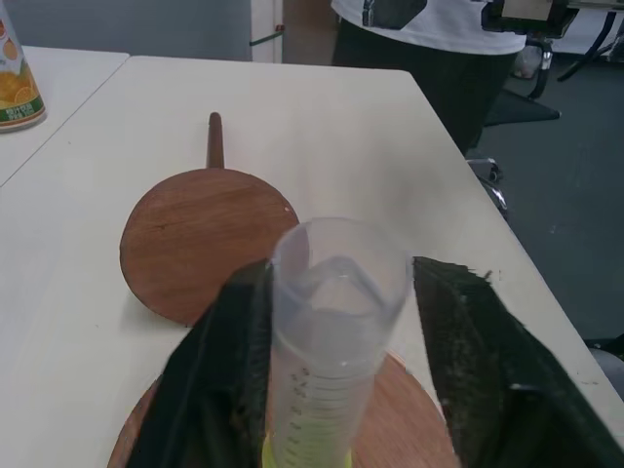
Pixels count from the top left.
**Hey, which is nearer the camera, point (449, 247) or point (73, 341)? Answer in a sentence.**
Of point (73, 341) and point (449, 247), the one nearer the lens is point (73, 341).

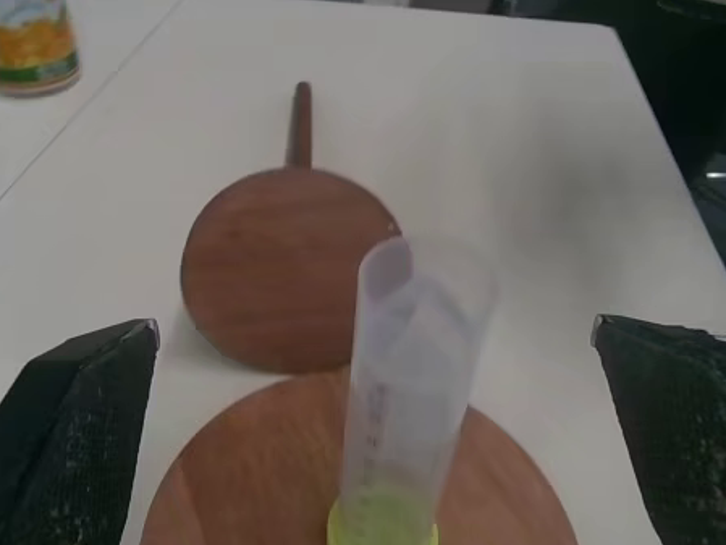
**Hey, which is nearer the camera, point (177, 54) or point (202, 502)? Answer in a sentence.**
Of point (202, 502) and point (177, 54), the one nearer the lens is point (202, 502).

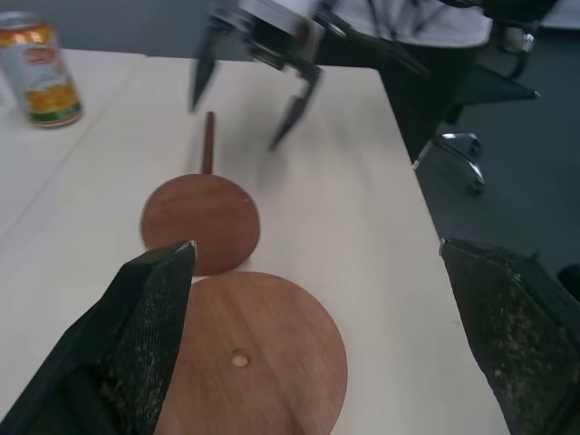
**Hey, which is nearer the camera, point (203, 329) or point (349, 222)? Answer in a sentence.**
Of point (349, 222) and point (203, 329), the one nearer the lens is point (203, 329).

